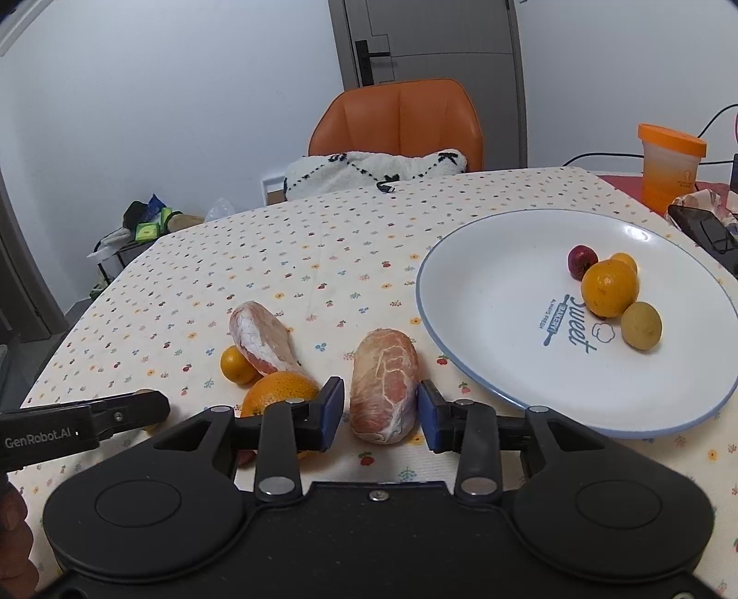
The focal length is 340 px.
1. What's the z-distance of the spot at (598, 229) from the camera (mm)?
227 millimetres
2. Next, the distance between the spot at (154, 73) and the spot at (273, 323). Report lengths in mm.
1896 millimetres
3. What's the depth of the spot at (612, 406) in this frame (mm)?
138 millimetres
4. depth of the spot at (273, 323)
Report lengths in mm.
205 millimetres
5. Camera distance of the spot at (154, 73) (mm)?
1183 millimetres
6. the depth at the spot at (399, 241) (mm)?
320 millimetres
